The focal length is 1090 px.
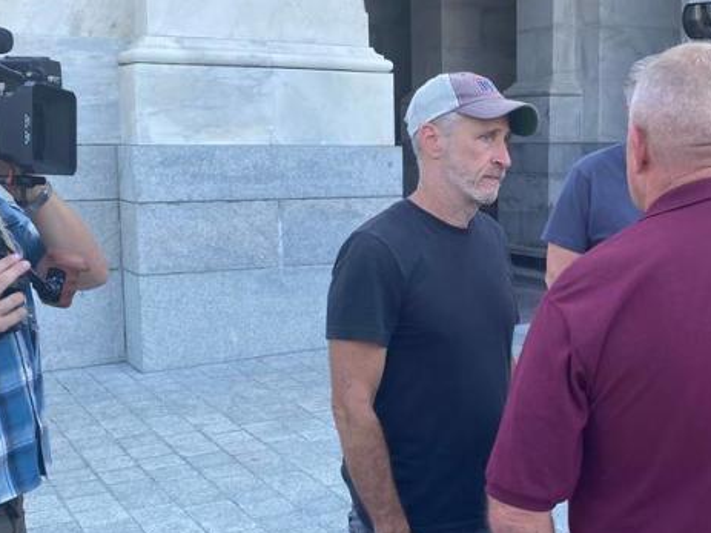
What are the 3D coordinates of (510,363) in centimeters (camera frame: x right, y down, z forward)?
(39, 24, 271)

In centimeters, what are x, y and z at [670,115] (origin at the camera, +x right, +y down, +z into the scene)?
(54, -26, 184)

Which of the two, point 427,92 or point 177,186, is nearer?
point 427,92

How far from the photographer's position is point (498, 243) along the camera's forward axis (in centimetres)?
285

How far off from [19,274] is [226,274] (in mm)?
5786

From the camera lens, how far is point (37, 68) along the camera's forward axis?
8.55ft

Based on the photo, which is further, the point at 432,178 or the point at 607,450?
the point at 432,178

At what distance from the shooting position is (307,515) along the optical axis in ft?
16.7

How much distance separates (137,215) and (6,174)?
5.39 m

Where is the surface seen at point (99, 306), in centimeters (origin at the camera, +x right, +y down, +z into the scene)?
(-182, 29, 817)

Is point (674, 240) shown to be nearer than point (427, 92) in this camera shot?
Yes

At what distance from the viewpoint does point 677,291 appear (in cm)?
174

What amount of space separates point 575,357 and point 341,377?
2.72 ft

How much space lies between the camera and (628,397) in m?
1.76

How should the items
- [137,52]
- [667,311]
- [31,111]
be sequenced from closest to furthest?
[667,311], [31,111], [137,52]

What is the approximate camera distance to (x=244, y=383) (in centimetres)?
756

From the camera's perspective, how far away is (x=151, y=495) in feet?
17.9

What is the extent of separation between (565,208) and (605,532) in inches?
99.3

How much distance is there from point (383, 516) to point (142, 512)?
9.74 ft

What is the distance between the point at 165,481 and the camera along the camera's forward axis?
222 inches

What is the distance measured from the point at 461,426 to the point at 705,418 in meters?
0.91

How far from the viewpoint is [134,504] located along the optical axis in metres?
5.32

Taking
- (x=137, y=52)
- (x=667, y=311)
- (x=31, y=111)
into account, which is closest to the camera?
(x=667, y=311)
